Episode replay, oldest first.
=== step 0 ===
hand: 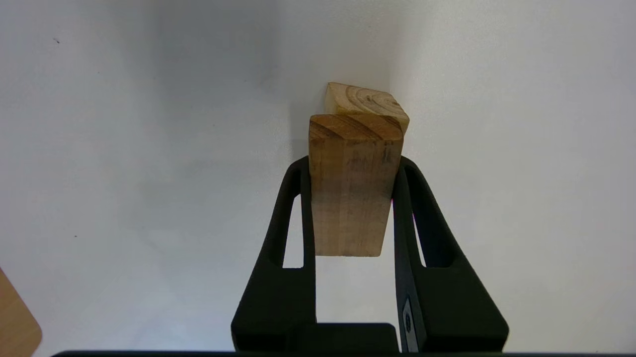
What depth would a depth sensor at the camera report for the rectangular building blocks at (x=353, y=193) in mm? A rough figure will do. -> 126 millimeters
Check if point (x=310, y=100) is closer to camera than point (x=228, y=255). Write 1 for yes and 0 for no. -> 1
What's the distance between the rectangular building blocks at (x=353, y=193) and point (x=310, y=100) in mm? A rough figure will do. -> 59 millimeters
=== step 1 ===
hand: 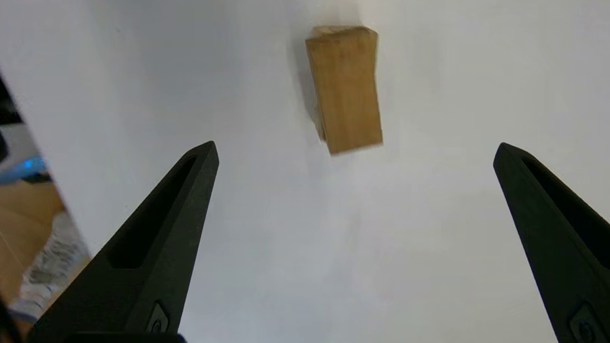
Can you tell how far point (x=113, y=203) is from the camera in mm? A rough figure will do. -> 318 millimeters
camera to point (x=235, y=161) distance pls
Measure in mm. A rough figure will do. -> 318 millimeters
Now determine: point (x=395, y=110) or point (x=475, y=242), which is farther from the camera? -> point (x=475, y=242)
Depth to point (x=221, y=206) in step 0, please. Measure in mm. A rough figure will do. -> 192 millimeters
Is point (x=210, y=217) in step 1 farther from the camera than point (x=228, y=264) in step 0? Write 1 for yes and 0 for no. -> 1
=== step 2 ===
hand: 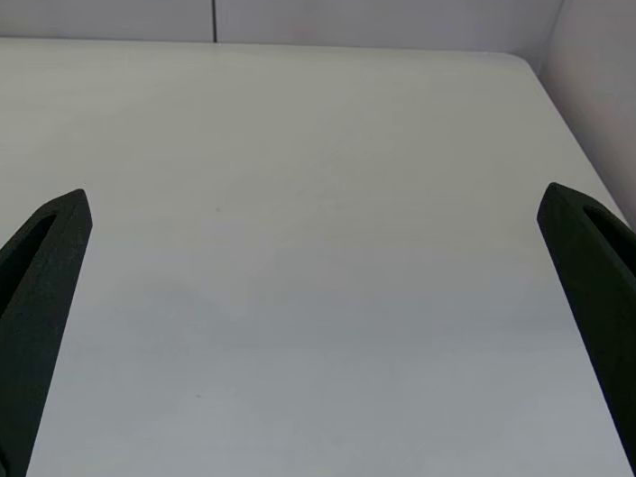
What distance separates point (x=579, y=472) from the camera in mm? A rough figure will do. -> 307 millimeters
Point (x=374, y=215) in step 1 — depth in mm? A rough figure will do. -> 366 millimeters
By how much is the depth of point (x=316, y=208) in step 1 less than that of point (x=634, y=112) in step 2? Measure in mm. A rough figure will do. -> 146 millimeters
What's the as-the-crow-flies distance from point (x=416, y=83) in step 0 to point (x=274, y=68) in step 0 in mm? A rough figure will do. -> 69 millimeters
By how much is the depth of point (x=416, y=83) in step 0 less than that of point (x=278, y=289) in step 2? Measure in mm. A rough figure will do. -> 224 millimeters
